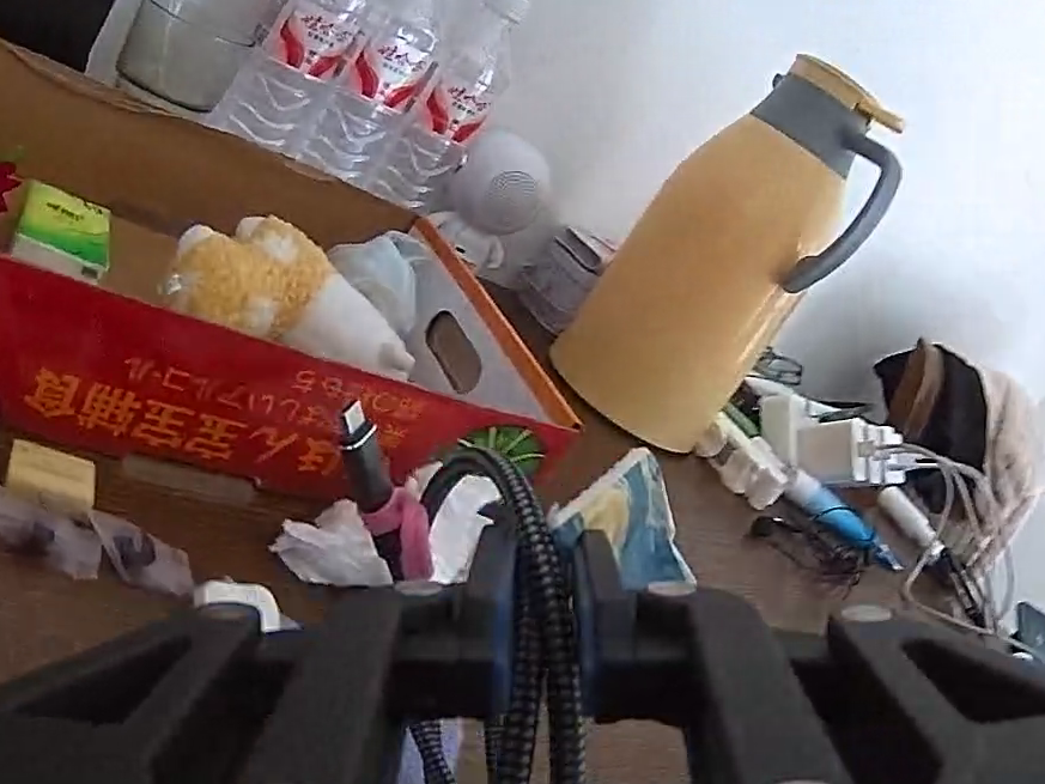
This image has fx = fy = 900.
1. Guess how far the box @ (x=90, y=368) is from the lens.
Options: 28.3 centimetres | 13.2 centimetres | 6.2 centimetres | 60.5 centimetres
28.3 centimetres
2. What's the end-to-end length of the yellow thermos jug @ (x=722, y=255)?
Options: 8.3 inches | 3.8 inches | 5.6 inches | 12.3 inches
12.3 inches
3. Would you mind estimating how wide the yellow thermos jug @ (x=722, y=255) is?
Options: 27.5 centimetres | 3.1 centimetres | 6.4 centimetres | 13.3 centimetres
13.3 centimetres
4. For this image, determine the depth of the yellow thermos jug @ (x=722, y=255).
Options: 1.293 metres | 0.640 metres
0.640 metres
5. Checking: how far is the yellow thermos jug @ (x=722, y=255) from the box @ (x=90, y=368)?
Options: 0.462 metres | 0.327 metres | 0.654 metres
0.462 metres
